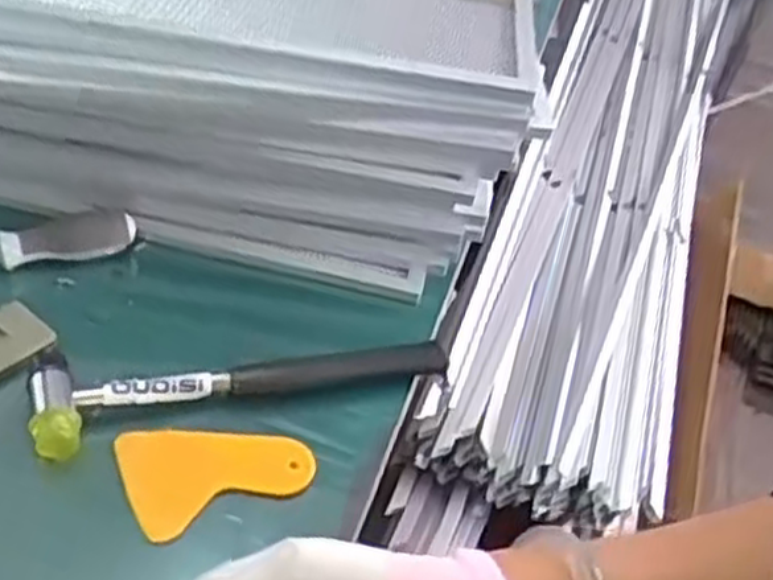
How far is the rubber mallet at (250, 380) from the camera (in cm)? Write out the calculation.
Opposite edges: (26, 388), (446, 370)
Real size ≈ 24.4 cm
Apparent size = √((446 - 26)² + (388 - 370)²) = 420 px
Focal length ≈ 970 px
Depth = focal length × real size / apparent size = 970 × 24.4 / 420 = 56.4 cm
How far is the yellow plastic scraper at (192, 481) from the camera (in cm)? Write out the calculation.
Opposite edges: (132, 513), (309, 446)
Real size ≈ 10.5 cm
Apparent size = √((309 - 132)² + (513 - 446)²) = 189 px
Depth = focal length × real size / apparent size = 970 × 10.5 / 189 = 53.9 cm
